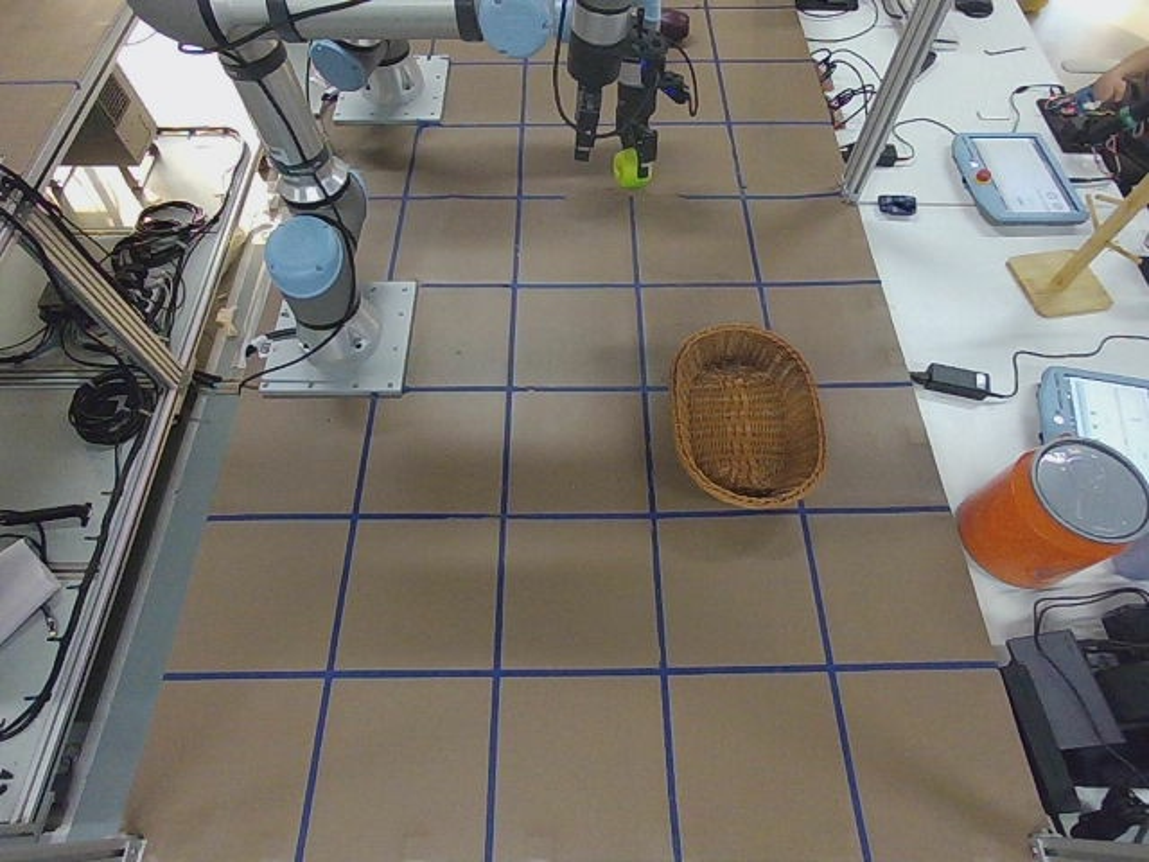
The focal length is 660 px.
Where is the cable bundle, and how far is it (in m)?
(112, 406), 1.988 m
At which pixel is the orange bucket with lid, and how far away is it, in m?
(1056, 510), 0.919 m
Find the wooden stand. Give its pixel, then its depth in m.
(1065, 281), 1.362 m
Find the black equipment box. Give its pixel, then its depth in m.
(1081, 704), 0.902 m
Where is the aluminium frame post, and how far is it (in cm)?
(911, 58), 113.3 cm
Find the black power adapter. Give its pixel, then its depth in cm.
(936, 376), 126.1 cm
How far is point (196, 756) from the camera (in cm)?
89.4
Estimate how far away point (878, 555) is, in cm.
102.7
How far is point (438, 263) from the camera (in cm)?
133.0
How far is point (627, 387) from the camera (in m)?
1.187
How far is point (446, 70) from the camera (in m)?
1.635
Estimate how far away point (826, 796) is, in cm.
86.8
